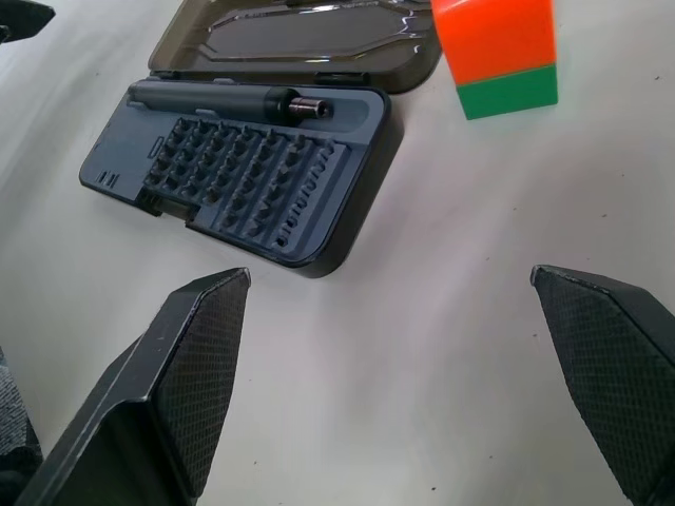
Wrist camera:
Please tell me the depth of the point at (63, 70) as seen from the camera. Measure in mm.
387 mm

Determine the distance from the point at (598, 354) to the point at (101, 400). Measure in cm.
8.4 cm

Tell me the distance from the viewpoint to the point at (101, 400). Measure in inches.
2.3 in

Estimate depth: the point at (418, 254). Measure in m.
0.151 m

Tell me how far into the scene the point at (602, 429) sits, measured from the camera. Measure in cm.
7.5 cm

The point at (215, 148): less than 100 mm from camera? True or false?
False

